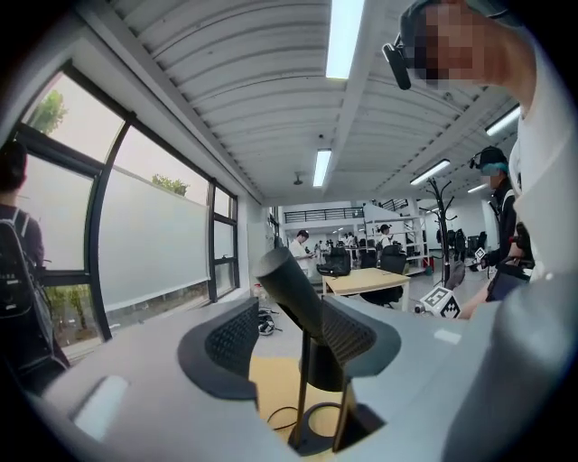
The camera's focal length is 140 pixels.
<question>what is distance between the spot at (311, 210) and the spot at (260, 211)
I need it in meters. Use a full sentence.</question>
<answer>The segment joining the spot at (311, 210) and the spot at (260, 211) has a length of 1.82 m.</answer>
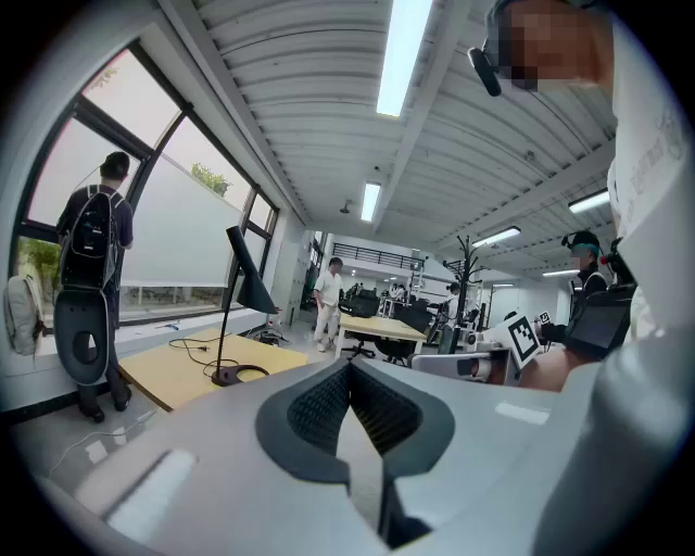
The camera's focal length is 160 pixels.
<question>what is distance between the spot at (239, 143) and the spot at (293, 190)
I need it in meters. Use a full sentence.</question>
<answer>The segment joining the spot at (239, 143) and the spot at (293, 190) has a length of 1.61 m.</answer>
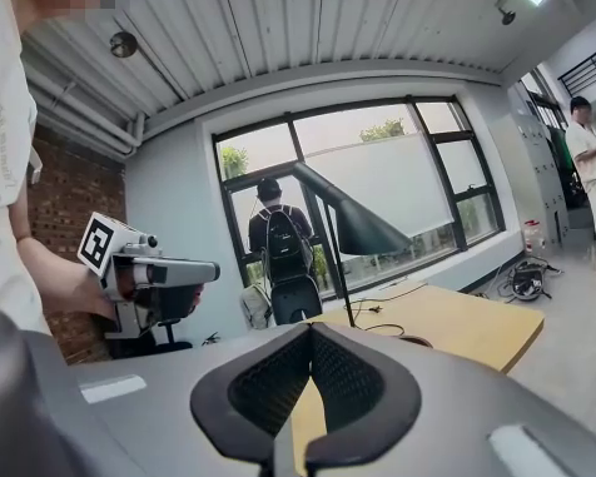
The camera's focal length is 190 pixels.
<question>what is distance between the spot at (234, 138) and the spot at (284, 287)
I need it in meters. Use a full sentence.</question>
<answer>The segment joining the spot at (234, 138) and the spot at (284, 287) has a length of 1.89 m.</answer>
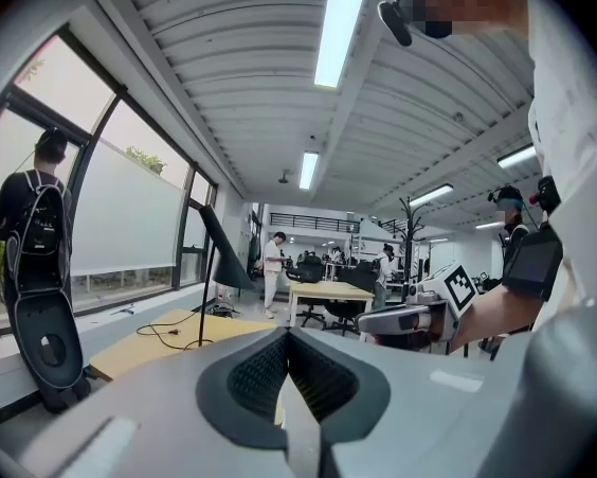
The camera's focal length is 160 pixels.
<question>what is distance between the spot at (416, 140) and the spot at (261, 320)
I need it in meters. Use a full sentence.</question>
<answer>The segment joining the spot at (416, 140) and the spot at (261, 320) has a length of 3.69 m.</answer>
